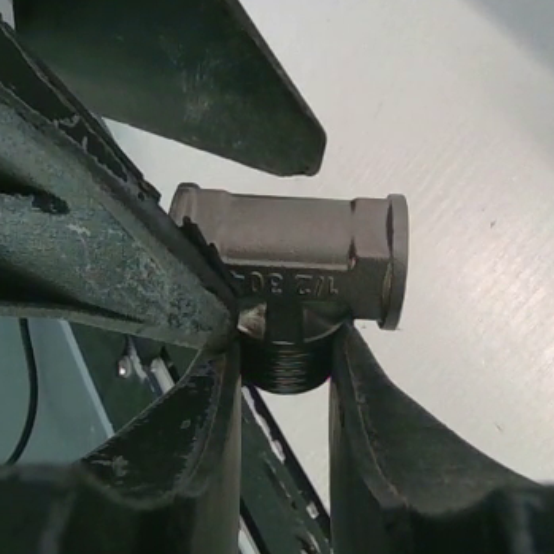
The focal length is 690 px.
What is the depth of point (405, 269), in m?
0.12
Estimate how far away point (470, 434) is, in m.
0.23
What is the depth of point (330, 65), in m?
0.27
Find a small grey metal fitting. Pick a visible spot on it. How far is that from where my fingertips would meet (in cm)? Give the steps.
Where the fingertips would meet: pixel (290, 336), depth ≈ 14.9 cm
Small grey metal fitting: pixel (313, 251), depth ≈ 12.3 cm
Ahead = object depth − fingertip depth = 12.3 − 14.9 = -2.6 cm
Right of the fingertips ≈ 0.4 cm
Down from the fingertips ≈ -1.8 cm
Total distance = √(ahead² + right² + down²) = √((-2.6)² + 0.4² + (-1.8)²) = 3.2 cm
